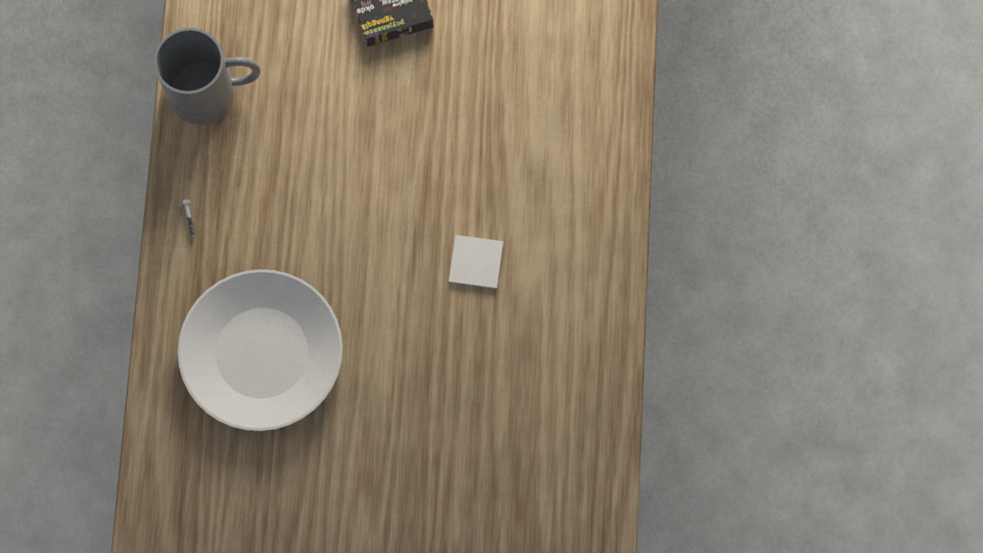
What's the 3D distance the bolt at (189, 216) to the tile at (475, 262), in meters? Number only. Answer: 0.34
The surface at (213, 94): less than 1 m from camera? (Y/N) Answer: N
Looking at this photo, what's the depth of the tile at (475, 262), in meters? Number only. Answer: 2.40
